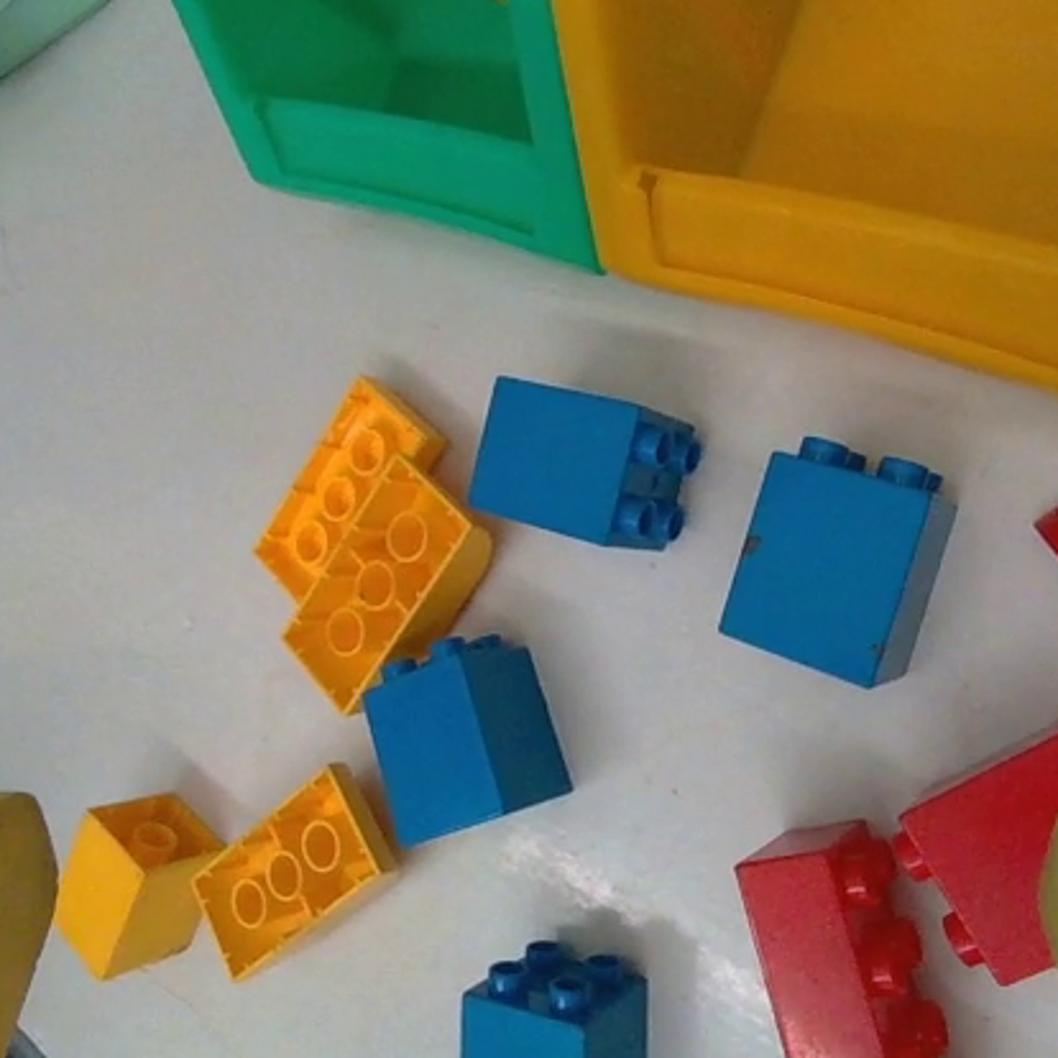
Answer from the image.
### Using the usual image convention with the origin at the top-left corner, which has a smaller row index: the small blue lego at pixel (553, 1031) or the blue brick at pixel (842, 550)?
the blue brick

### If this photo were turned upside down, would the blue brick at pixel (842, 550) show up to the right or left of the small blue lego at pixel (553, 1031)?
left

### Splitting the image down the middle, would the right piece hold less or more of the blue brick at pixel (842, 550) than the left piece?
more

